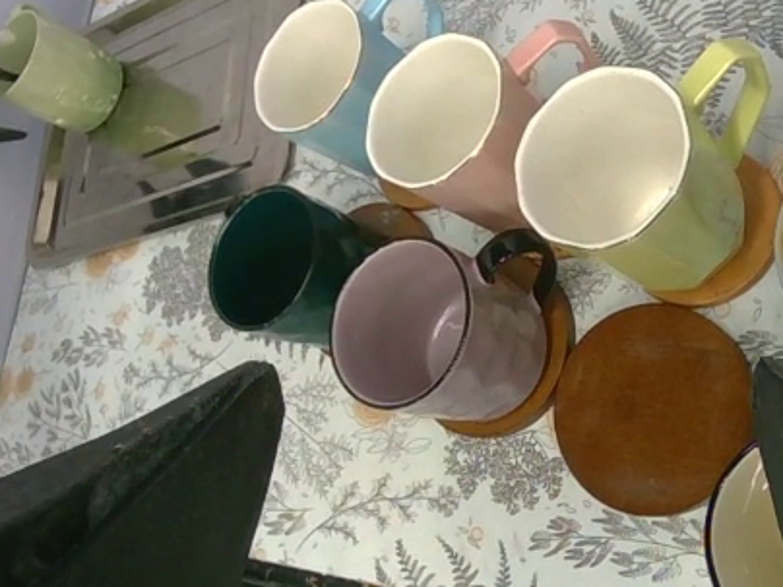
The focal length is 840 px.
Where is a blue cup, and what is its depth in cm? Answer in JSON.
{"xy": [332, 53], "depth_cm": 47.9}
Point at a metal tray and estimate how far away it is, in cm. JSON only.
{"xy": [183, 150], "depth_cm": 72.1}
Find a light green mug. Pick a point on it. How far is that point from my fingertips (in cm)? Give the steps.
Where the fingertips would meet: pixel (515, 374), depth ~ 14.9 cm
Light green mug: pixel (68, 86), depth ~ 74.0 cm
Forward = object depth - fingertip depth = 74.0 - 14.9 = 59.1 cm
Right of the fingertips ~ -40.0 cm
Down from the fingertips ~ -18.3 cm
Distance = sqrt(forward**2 + right**2 + down**2) = sqrt(59.1**2 + (-40.0)**2 + (-18.3)**2) = 73.7 cm
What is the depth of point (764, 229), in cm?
42.8
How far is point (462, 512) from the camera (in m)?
0.486
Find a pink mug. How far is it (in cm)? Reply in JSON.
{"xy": [435, 328], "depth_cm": 49.8}
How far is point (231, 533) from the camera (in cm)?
12.5
